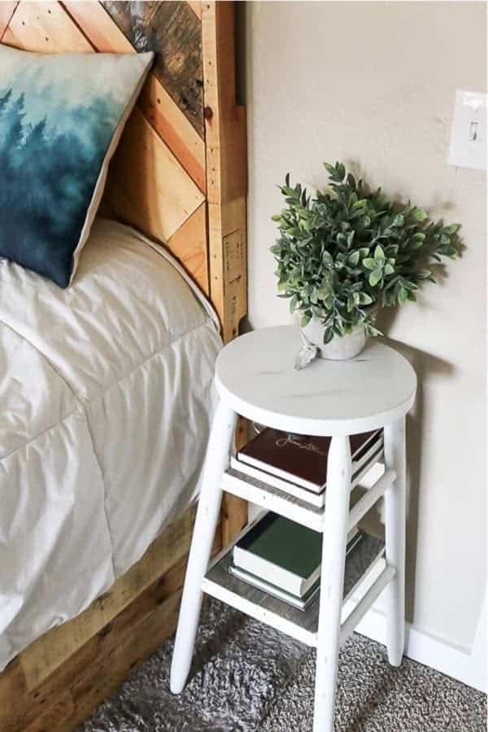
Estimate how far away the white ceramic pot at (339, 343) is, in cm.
116.2
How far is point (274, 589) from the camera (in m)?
1.228
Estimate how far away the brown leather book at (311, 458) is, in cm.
115.3
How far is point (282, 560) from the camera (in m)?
1.262
